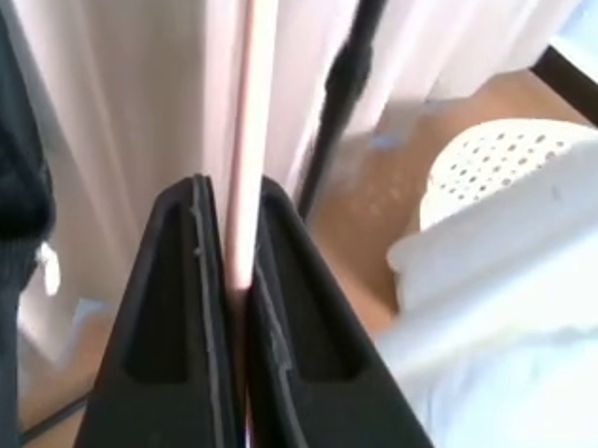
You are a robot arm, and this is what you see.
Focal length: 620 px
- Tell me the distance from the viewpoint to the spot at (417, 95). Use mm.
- That's 1448 millimeters.
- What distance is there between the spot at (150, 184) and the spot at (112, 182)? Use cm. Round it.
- Roughly 11 centimeters.
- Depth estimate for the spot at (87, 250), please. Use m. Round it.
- 0.96 meters or so.
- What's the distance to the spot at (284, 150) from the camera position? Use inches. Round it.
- 45 inches.
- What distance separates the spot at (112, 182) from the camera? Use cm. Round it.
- About 90 centimeters.
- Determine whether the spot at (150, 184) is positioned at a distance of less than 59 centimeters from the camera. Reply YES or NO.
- NO
